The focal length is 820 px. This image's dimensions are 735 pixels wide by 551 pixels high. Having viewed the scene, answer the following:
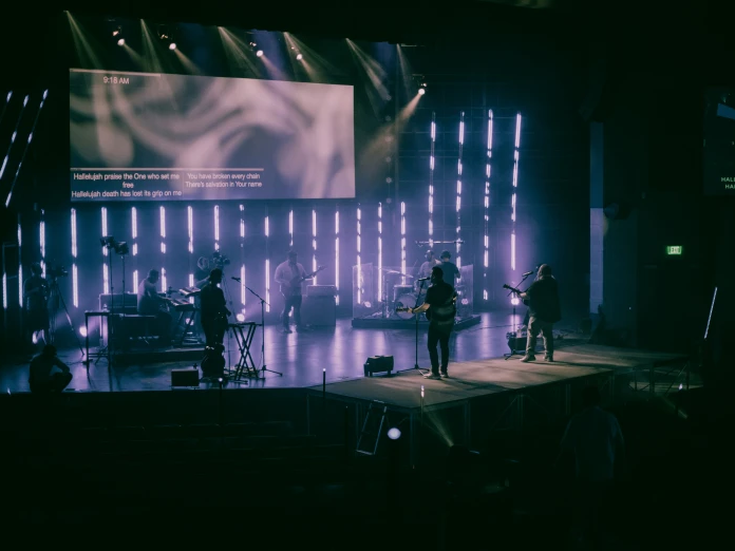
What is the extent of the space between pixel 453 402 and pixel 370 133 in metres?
9.67

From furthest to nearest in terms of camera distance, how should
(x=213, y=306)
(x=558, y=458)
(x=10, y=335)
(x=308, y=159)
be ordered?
(x=308, y=159), (x=10, y=335), (x=213, y=306), (x=558, y=458)

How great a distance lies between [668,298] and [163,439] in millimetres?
8664

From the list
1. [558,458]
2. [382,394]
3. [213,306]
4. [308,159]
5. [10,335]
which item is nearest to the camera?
[558,458]

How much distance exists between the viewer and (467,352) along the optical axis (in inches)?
512

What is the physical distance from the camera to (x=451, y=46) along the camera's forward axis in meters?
11.2

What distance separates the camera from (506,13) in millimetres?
10705

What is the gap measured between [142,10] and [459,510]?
6.74 meters

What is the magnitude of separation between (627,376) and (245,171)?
310 inches

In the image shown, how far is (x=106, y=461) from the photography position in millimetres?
7522

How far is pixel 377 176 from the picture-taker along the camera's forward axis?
1805 centimetres

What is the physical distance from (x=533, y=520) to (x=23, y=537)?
169 inches

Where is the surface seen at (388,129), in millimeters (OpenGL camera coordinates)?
(451, 3202, -17855)

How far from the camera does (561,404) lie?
11047mm

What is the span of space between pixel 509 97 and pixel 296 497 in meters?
13.9

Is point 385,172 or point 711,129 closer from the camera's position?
point 711,129

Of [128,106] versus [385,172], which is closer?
[128,106]

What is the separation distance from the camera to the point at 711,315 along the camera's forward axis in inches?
517

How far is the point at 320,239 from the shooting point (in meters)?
18.1

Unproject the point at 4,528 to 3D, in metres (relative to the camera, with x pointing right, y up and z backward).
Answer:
(-2.86, -2.00, -6.47)

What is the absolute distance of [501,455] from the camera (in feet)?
26.9

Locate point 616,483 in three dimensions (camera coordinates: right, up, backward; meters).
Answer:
(2.45, -2.06, -8.01)

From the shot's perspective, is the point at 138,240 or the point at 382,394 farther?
the point at 138,240
